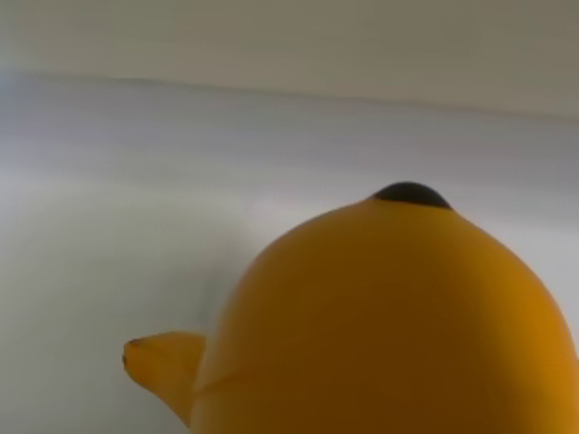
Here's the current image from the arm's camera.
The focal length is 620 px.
farther of pixel (37,80) and pixel (168,151) = Pixel (37,80)
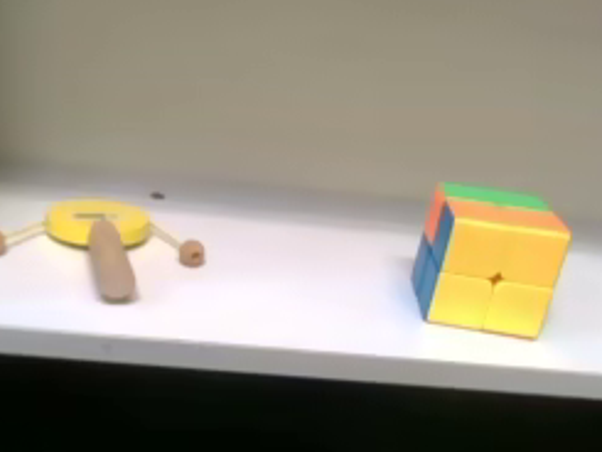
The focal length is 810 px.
farther of pixel (391,131) and pixel (271,438) = Pixel (391,131)
